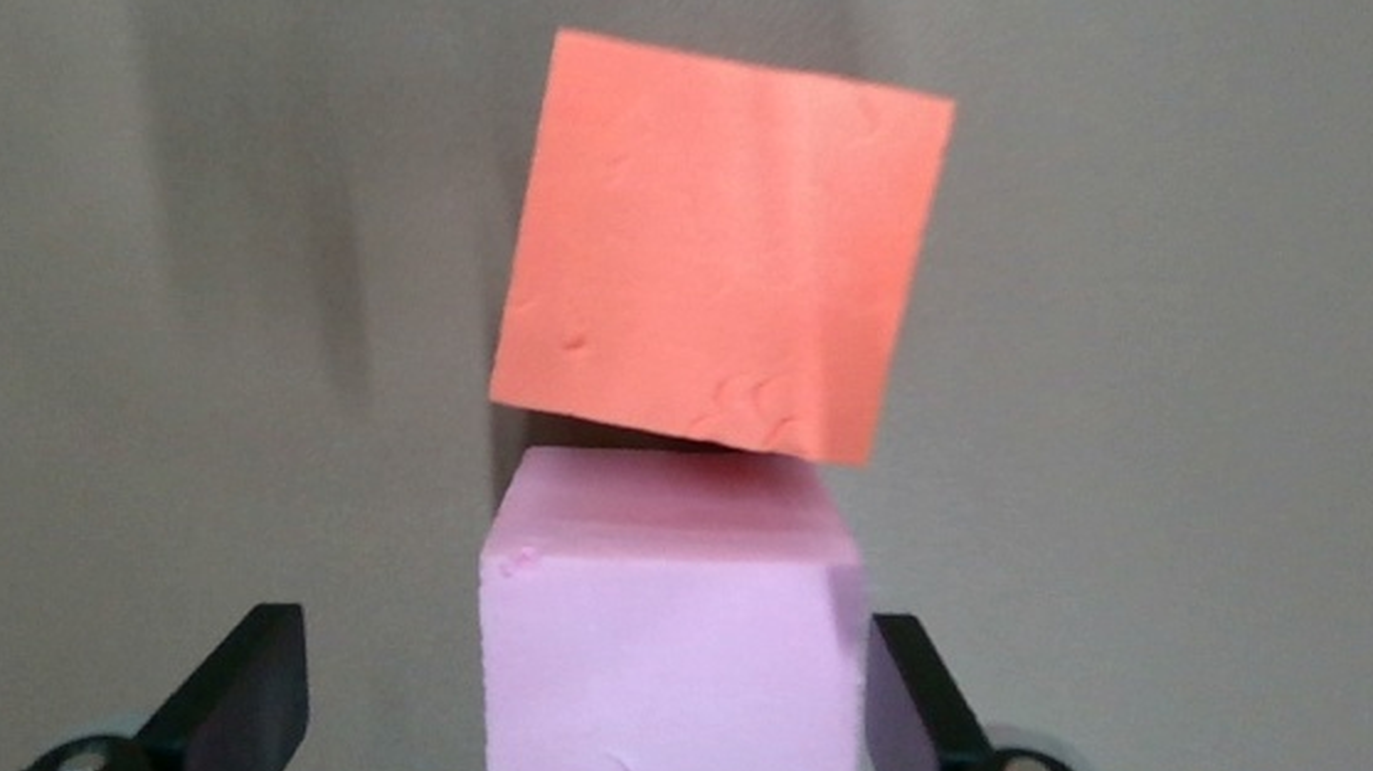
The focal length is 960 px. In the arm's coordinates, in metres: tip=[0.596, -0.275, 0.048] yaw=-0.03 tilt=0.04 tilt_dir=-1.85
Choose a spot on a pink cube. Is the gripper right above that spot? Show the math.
Pink cube: at (669, 683)
Spot straight below the gripper: (588, 662)
Offset right in the picture ≈ 0.014 m
Offset up in the picture ≈ 0.001 m
Picture right, in the arm's axes = (cos(yaw), sin(yaw)) = (cos(-0.03), sin(-0.03)) = (1.000, -0.030)
Picture up, in the arm's axes = (-sin(yaw), cos(yaw)) = (0.030, 1.000)
Move = offset right × picture right + offset up × picture up = 0.014 × (1.000, -0.030) + 0.001 × (0.030, 1.000) = (0.014, 0.001) m
Goal = tip + move = (0.596, -0.275) + (0.014, 0.001) = (0.610, -0.274) m
Length of the move = √(0.014² + 0.001²) = 0.014 m
Lined up (within 0.02 m)? 0.014 < 0.02, so yes
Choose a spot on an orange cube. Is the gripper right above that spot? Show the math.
Orange cube: at (721, 254)
Spot straight below the gripper: (588, 662)
Offset right in the picture ≈ 0.023 m
Offset up in the picture ≈ 0.071 m
Picture right, in the arm's axes = (cos(yaw), sin(yaw)) = (cos(-0.03), sin(-0.03)) = (1.000, -0.030)
Picture up, in the arm's axes = (-sin(yaw), cos(yaw)) = (0.030, 1.000)
Move = offset right × picture right + offset up × picture up = 0.023 × (1.000, -0.030) + 0.071 × (0.030, 1.000) = (0.025, 0.070) m
Goal = tip + move = (0.596, -0.275) + (0.025, 0.070) = (0.621, -0.205) m
Length of the move = √(0.025² + 0.070²) = 0.074 m
Lined up (within 0.02 m)? 0.074 ≥ 0.02, so no
